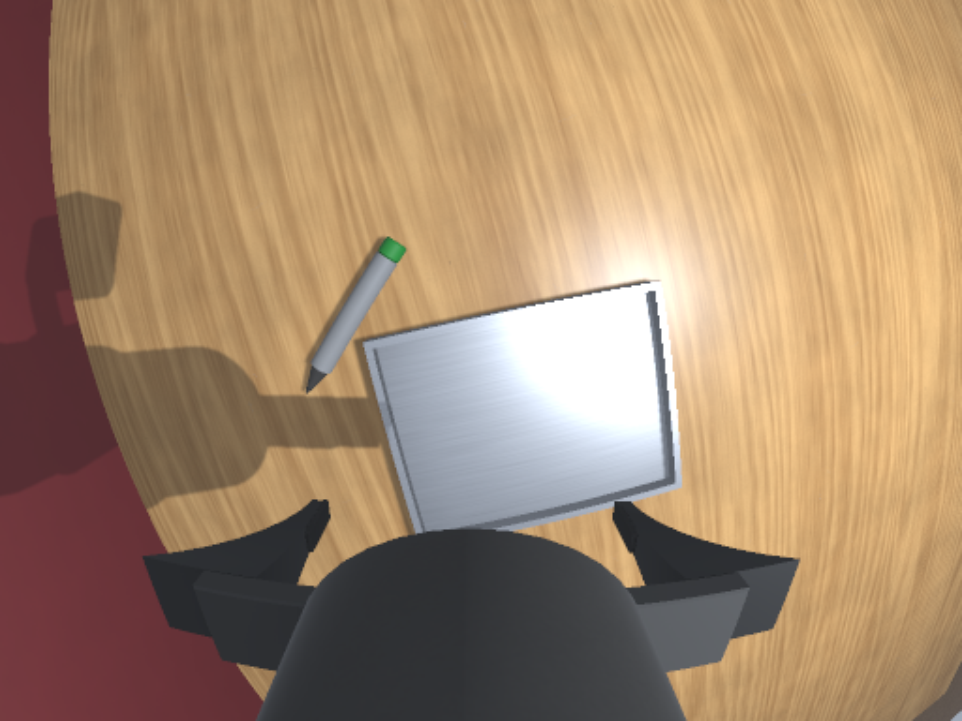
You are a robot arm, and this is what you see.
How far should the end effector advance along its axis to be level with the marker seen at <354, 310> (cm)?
12.1
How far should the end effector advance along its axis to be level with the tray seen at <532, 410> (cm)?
13.1
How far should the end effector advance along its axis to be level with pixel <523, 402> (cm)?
13.1
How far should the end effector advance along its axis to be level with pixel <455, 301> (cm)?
13.5
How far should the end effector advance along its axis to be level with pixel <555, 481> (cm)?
13.0
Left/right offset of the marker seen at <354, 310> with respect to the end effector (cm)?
left by 5.8
